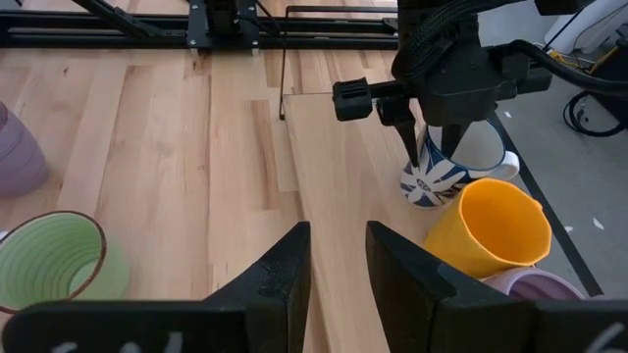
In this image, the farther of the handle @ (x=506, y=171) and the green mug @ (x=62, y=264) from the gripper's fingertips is the green mug.
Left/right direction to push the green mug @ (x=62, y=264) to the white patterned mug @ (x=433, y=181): right.
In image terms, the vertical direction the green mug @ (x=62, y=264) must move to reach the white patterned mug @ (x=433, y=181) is up.
